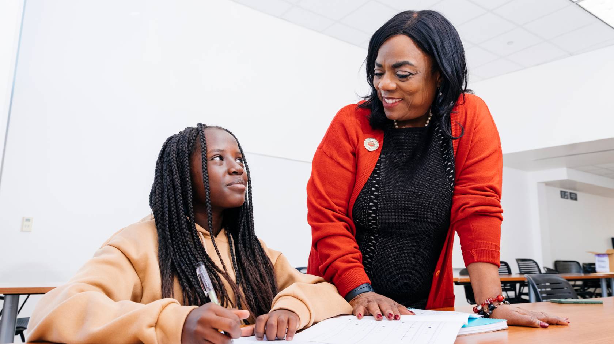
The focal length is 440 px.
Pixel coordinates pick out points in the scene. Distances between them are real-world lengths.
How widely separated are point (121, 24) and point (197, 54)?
2.15 feet

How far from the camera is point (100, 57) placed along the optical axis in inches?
134

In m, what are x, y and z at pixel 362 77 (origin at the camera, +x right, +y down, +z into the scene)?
(0.64, -1.08, 5.09)

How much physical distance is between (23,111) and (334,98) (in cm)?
296

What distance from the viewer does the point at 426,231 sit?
1.10m

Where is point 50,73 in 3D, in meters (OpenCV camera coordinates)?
(-1.84, -0.71, 3.18)

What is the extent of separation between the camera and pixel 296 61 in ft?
15.2

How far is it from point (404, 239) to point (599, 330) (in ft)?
1.45

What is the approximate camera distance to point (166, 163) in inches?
45.4

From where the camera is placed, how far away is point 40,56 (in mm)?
3156

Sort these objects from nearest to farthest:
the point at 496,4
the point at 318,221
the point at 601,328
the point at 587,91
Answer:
1. the point at 601,328
2. the point at 318,221
3. the point at 496,4
4. the point at 587,91

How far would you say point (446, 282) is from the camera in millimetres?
1131

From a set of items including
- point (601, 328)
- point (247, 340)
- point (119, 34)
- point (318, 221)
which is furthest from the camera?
point (119, 34)

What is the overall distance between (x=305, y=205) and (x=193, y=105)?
1.42 meters

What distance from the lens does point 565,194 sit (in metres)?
8.24

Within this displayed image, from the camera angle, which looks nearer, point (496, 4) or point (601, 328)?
point (601, 328)

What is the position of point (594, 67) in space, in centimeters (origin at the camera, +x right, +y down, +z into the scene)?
(337, -123, 520)

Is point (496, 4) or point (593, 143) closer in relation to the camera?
point (496, 4)

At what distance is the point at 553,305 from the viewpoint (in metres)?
1.25

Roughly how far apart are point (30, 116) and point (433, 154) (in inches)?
117

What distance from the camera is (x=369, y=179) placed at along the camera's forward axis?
1.11 metres

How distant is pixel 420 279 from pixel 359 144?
0.37 metres
